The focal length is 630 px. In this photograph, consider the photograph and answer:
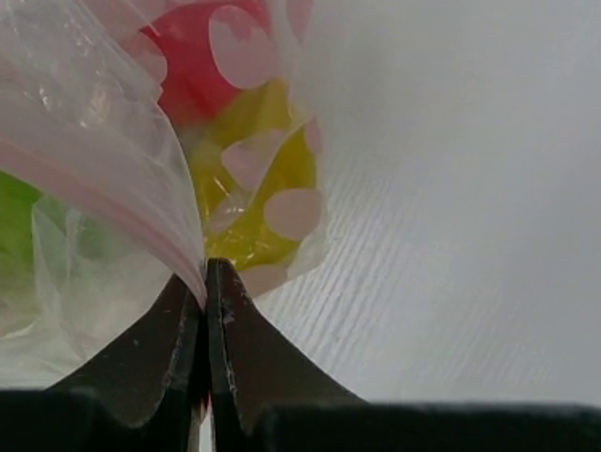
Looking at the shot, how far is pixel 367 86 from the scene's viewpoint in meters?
0.303

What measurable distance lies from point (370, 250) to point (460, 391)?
0.087m

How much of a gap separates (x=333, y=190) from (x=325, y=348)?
3.09 inches

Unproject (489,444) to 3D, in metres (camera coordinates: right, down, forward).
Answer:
(0.010, 0.011, 0.035)

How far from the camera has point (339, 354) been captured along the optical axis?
1.057 feet

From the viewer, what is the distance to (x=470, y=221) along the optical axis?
1.052ft

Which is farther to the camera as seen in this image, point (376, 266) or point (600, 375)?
point (600, 375)

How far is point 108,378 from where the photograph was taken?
7.8cm

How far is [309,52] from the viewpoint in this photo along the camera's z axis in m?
0.296

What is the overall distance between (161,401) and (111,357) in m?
0.020

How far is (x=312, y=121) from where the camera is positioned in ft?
0.977

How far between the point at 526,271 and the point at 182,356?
0.892 ft

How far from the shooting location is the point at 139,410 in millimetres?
66

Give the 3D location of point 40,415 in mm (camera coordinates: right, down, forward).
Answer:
(-14, 10, 32)

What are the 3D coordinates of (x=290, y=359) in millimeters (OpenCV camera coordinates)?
(-2, 19, 91)

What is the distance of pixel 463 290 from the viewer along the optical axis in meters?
0.326

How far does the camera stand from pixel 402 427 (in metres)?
0.035

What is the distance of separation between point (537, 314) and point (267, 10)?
0.201 m

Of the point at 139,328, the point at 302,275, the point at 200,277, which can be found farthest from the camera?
the point at 302,275

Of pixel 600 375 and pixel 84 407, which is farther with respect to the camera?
pixel 600 375

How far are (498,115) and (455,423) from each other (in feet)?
0.981

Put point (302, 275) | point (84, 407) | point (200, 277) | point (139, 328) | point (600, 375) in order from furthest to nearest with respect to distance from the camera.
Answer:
point (600, 375)
point (302, 275)
point (200, 277)
point (139, 328)
point (84, 407)

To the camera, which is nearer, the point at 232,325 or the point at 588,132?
the point at 232,325
